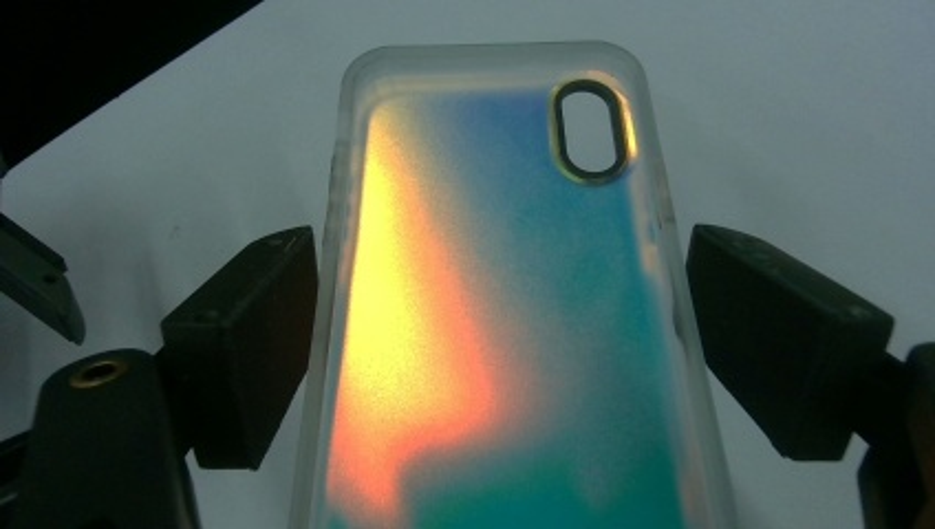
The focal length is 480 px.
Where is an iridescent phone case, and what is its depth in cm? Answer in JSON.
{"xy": [508, 331], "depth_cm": 8.3}
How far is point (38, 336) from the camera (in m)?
0.235
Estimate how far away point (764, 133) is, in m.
0.175
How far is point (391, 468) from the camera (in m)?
0.073
